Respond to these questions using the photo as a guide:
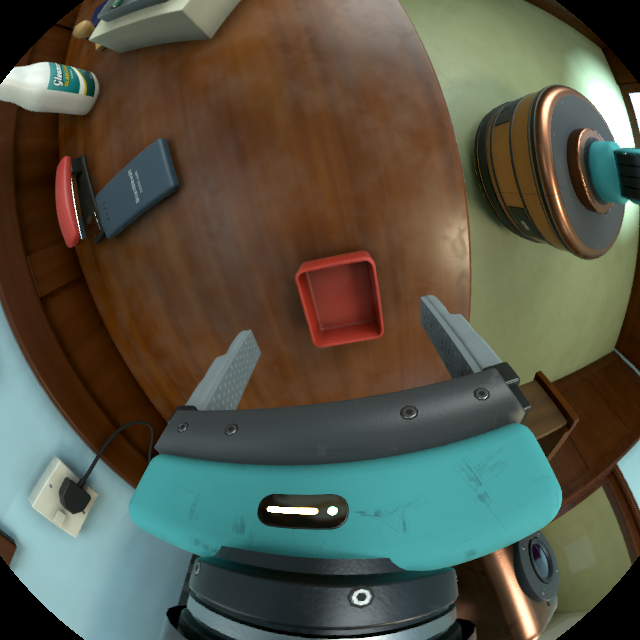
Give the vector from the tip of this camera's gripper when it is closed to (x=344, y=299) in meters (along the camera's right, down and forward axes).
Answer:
(0.015, -0.026, 0.092)

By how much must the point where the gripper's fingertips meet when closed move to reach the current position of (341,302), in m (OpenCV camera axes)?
(0.012, -0.023, 0.094)

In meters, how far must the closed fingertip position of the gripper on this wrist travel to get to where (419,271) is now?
0.130

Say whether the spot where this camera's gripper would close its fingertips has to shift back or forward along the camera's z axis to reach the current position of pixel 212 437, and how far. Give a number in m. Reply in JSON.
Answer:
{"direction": "back", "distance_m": 0.091}

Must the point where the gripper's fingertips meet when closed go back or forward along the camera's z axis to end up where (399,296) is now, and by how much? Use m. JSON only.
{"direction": "forward", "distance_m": 0.089}

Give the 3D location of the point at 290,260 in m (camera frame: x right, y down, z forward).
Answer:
(-0.029, -0.059, 0.232)

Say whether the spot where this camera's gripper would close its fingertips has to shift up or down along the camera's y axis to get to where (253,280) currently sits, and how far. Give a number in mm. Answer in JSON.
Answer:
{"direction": "up", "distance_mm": 46}

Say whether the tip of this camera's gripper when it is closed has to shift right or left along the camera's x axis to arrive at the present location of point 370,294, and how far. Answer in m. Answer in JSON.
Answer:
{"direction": "right", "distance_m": 0.042}

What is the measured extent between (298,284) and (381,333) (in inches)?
3.56

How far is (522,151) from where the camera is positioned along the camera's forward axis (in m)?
0.375

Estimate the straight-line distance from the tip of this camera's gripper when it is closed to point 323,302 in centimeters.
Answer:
9.8

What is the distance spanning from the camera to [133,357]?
0.316 metres

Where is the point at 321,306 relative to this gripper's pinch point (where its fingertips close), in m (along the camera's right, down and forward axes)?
(-0.008, -0.019, 0.097)

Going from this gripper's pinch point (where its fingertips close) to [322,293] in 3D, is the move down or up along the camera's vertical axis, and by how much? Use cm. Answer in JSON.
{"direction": "up", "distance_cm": 3.2}

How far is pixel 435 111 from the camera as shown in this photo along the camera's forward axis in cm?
14.9

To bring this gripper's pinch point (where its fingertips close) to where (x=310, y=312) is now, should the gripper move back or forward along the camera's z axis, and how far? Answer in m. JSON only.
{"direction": "forward", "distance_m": 0.080}

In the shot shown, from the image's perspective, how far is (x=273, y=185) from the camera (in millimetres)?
199

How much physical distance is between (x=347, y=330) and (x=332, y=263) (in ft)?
0.261

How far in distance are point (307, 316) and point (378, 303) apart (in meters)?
0.066

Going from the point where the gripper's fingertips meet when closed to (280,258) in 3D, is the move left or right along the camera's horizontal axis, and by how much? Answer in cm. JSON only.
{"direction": "left", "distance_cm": 4.9}
